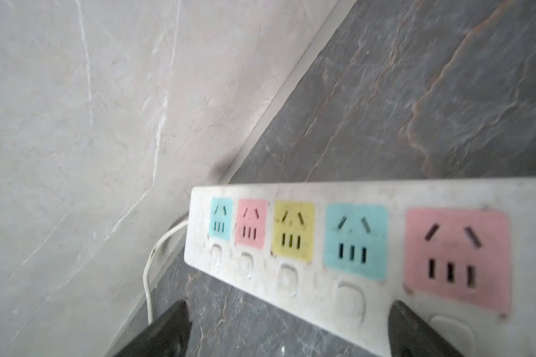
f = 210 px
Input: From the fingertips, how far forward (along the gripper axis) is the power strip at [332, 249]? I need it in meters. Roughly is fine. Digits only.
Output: 0.03
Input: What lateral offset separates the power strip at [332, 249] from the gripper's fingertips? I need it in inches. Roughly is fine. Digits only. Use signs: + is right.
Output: +1
